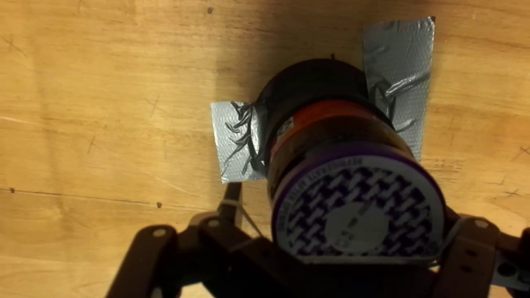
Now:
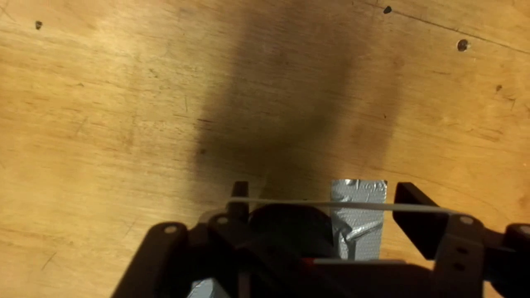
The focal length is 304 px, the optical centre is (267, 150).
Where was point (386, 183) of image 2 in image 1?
[433, 20]
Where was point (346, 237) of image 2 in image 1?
[384, 94]
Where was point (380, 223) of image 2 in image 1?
[426, 74]
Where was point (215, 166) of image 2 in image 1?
[225, 26]
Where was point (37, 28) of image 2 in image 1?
out of view
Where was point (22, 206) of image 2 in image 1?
[53, 94]
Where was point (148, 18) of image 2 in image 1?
out of view
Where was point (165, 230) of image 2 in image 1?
on the gripper
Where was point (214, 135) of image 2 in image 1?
out of view
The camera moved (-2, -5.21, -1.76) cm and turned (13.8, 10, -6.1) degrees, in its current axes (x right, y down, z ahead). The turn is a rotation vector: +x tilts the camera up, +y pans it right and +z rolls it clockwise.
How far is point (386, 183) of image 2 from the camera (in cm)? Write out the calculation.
Match in image 1: (433, 20)
Lens distortion: small
Without the rotation = (433, 20) rotated by (-13.8, -10, 6.1) degrees = (369, 119)
Parallax in y = 119 - 183 = -64 px
Pixels from centre = 119 - 150 = -31 px
Depth = (focal length * move down - pixels from centre * move ahead) / parallax = (304 * (-5.21) - (-31) * (-1.76)) / (-64) = (-1583.84 - 54.56) / (-64) = -1638.4 / (-64) = 25.6 cm
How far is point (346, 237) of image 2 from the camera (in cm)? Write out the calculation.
Match in image 1: (384, 94)
Lens distortion: small
Without the rotation = (384, 94) rotated by (-13.8, -10, 6.1) degrees = (326, 178)
Parallax in y = 178 - 237 = -59 px
Pixels from centre = 178 - 150 = 28 px
Depth = (focal length * move down - pixels from centre * move ahead) / parallax = (304 * (-5.21) - 28 * (-1.76)) / (-59) = (-1583.84 - (-49.28)) / (-59) = -1534.56 / (-59) = 26.0 cm
